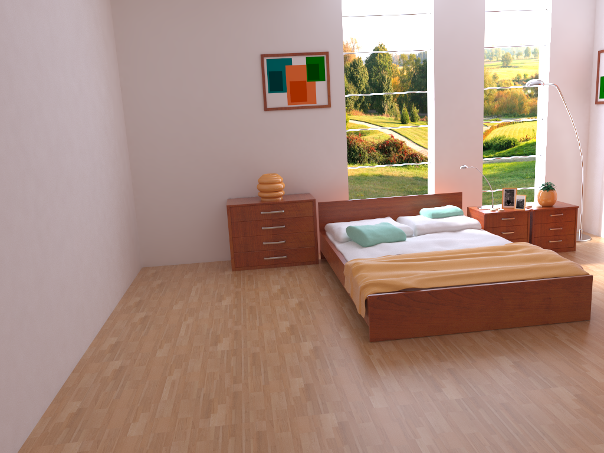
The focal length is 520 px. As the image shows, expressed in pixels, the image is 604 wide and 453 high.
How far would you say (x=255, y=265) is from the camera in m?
4.86

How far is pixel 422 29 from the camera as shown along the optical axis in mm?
7008

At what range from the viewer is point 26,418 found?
2.38 m

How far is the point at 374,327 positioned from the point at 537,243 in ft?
8.09

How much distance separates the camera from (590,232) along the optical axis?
5509mm

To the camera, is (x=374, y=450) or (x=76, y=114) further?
(x=76, y=114)

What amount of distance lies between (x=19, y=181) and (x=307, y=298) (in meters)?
2.19

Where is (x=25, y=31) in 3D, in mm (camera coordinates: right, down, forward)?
(-1426, -1004, 2694)

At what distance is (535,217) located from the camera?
478 cm

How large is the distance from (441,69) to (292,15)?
1.54 m

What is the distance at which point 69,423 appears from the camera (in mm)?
2469

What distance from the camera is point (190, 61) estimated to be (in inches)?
190

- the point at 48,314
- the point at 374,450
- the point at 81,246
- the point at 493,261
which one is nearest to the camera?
the point at 374,450

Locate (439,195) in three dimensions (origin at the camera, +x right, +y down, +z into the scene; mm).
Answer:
(1336, -302, 5096)

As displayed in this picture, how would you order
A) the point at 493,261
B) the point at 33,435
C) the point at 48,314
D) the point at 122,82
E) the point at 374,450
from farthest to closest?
the point at 122,82 > the point at 493,261 > the point at 48,314 > the point at 33,435 > the point at 374,450

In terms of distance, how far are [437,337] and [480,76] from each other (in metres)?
3.08

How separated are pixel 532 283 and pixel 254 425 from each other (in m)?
1.92

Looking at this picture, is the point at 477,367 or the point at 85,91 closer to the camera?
the point at 477,367

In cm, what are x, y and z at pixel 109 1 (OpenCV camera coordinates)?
(-170, -199, 462)

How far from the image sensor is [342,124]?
5.11 metres

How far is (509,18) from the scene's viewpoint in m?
6.86

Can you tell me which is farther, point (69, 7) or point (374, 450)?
point (69, 7)

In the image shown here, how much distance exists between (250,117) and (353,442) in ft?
11.4
